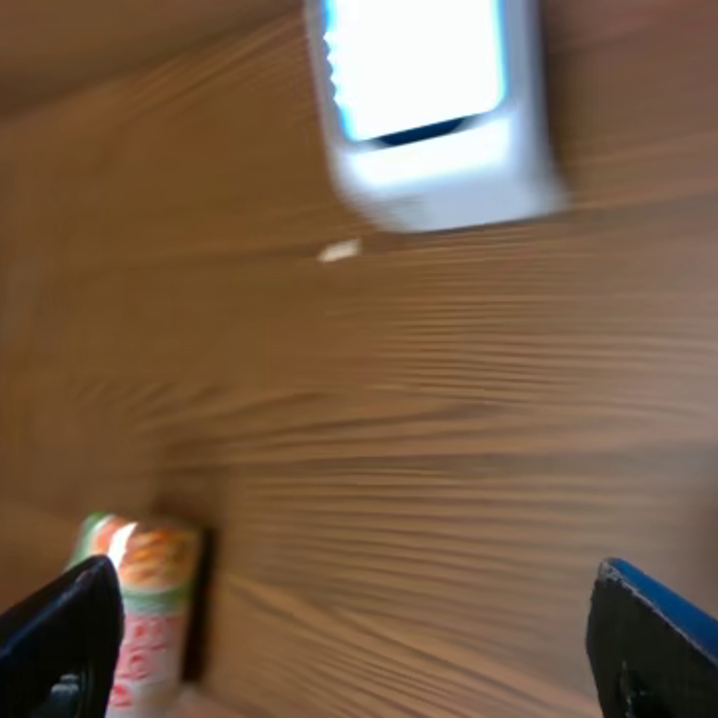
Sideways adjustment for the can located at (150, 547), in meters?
0.122 to the left
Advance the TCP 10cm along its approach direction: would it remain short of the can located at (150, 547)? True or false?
True
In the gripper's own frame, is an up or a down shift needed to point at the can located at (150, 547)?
down
